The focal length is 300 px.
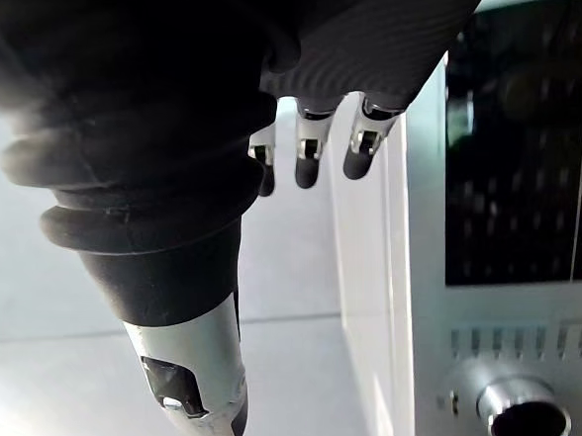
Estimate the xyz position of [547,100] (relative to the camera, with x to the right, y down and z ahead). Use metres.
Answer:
(0.132, -0.061, 0.159)

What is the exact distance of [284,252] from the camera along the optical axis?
2.461 feet

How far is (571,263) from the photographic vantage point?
0.589 feet

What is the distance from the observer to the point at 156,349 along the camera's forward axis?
71 mm

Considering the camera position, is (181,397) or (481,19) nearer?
(181,397)

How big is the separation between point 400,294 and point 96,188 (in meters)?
0.191

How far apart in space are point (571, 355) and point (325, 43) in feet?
0.821

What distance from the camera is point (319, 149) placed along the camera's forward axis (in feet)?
0.557

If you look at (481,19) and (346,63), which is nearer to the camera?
(346,63)

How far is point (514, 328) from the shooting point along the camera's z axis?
0.634ft

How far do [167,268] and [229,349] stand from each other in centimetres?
3.5

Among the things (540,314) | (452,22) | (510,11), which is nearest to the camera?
(452,22)

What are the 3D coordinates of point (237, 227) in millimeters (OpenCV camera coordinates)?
(-13, 2, 70)

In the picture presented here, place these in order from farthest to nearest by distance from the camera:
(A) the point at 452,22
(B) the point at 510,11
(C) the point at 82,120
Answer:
(B) the point at 510,11, (A) the point at 452,22, (C) the point at 82,120

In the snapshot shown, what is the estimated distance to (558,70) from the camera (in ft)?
0.506

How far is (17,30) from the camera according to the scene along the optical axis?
3.7cm

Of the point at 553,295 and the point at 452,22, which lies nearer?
the point at 452,22

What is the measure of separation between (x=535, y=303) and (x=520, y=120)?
111 mm

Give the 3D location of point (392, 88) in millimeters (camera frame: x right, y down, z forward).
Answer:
(32, -41, 96)

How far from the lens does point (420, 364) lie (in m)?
0.206

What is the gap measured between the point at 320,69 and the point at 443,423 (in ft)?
0.832

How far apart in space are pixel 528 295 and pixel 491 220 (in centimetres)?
5.5

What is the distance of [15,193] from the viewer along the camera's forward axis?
0.780 meters
